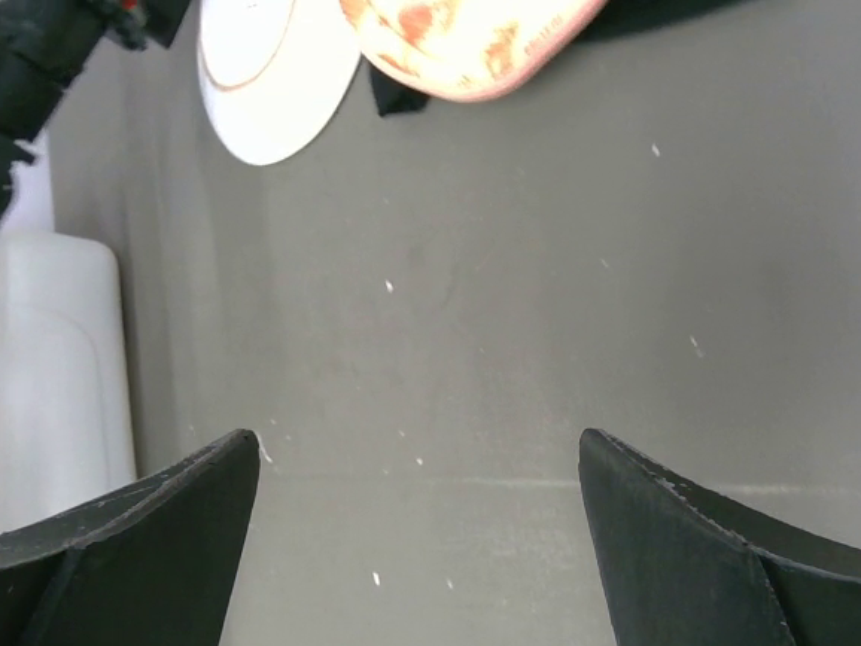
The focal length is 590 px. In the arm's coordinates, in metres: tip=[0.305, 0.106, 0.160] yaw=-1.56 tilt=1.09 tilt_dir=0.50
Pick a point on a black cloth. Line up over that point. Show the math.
Black cloth: at (602, 29)
Spot straight below the gripper: (640, 414)
Gap right in the picture ≈ -0.012 m
Gap up in the picture ≈ 0.175 m
Picture right, in the arm's axes = (cos(yaw), sin(yaw)) = (cos(-1.56), sin(-1.56)) = (0.011, -1.000)
Picture up, in the arm's axes = (-sin(yaw), cos(yaw)) = (1.000, 0.011)
Move = gap right × picture right + gap up × picture up = -0.012 × (0.011, -1.000) + 0.175 × (1.000, 0.011) = (0.175, 0.014) m
Goal = tip + move = (0.305, 0.106) + (0.175, 0.014) = (0.480, 0.120) m
Distance to move = √(0.175² + 0.014²) = 0.176 m
Lined up already (within 0.02 m)? 0.176 ≥ 0.02, so no
